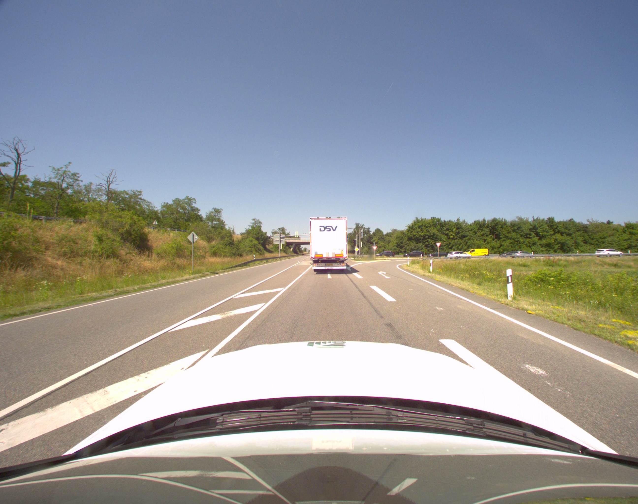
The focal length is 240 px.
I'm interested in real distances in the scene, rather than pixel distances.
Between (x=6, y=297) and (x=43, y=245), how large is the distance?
8445 mm

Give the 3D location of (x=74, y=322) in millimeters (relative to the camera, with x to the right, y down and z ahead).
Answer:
(-5593, 1606, 5370)

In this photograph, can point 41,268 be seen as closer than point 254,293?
No

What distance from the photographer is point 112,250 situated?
1596 cm

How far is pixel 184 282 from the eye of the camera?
41.8ft

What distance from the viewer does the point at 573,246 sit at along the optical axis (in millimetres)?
58746

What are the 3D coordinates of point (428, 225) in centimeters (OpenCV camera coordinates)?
(2656, -641, 6041)

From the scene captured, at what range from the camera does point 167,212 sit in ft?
212

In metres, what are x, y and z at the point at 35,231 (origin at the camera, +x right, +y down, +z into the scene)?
(-17.61, -1.12, 14.59)

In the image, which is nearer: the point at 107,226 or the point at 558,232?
the point at 107,226

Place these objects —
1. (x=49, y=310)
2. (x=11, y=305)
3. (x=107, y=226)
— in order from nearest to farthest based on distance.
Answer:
(x=49, y=310) → (x=11, y=305) → (x=107, y=226)

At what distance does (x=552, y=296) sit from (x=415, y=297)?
4.93 meters

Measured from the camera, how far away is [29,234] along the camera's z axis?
12.3 m

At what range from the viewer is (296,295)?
26.6 ft

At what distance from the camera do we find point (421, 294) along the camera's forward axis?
830 cm

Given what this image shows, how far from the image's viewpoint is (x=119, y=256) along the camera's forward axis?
59.3 ft

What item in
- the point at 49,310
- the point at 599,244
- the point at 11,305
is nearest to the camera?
the point at 49,310

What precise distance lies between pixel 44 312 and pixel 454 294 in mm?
12091

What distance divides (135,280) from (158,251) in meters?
8.03

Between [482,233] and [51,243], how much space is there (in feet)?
245

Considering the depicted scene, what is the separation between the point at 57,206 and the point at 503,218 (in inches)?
3380

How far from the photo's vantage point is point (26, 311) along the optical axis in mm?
6361

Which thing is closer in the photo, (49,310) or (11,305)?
(49,310)
